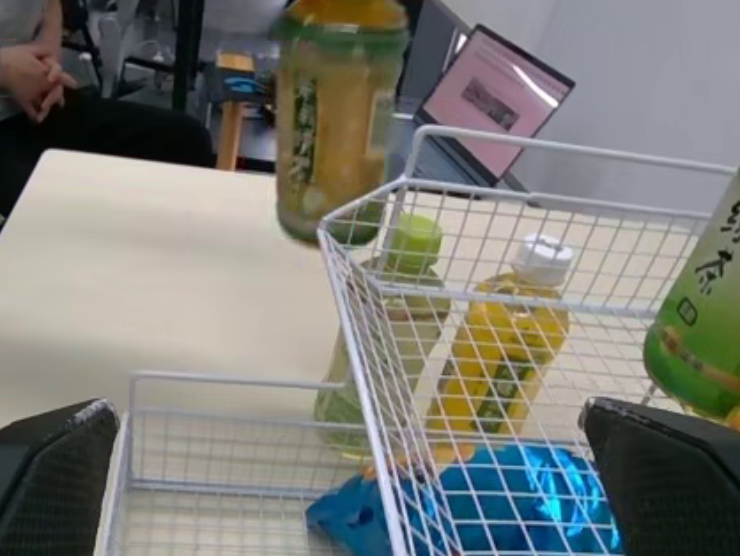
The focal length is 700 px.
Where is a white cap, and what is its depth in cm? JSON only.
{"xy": [540, 259], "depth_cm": 37.6}
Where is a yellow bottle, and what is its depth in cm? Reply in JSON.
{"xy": [505, 344], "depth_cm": 39.0}
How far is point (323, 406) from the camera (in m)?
0.417
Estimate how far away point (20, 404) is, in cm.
42.0
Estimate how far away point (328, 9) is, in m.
0.294
